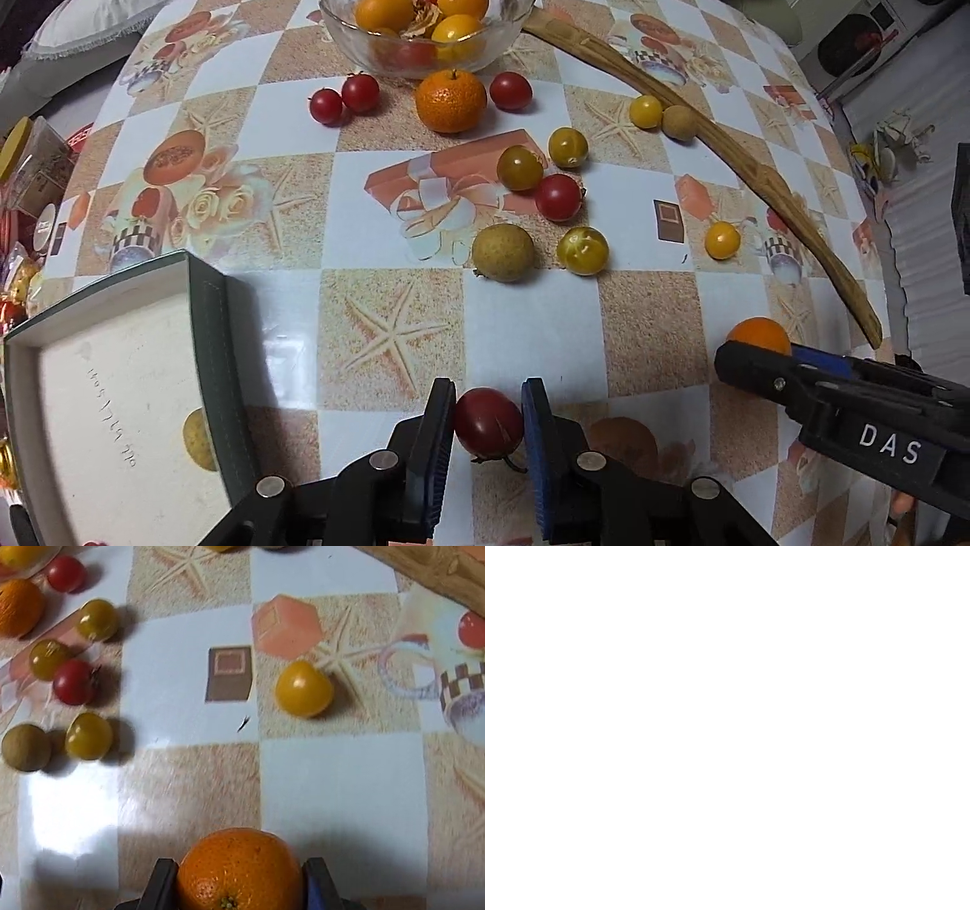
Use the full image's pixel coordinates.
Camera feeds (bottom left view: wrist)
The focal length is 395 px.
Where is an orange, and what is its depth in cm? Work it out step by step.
Position in the image: (240, 888)
Opposite edges: (178, 891), (303, 891)
Span in the image = 303 - 178 = 125 px
Physical span ≈ 3.4 cm
Distance from the camera = focal length × physical span / span in the image = 395 × 3.4 / 125 = 10.7 cm
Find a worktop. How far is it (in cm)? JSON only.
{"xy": [377, 782], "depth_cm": 14.7}
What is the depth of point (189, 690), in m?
0.171
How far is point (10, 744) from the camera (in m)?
0.169
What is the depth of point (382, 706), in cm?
14.9
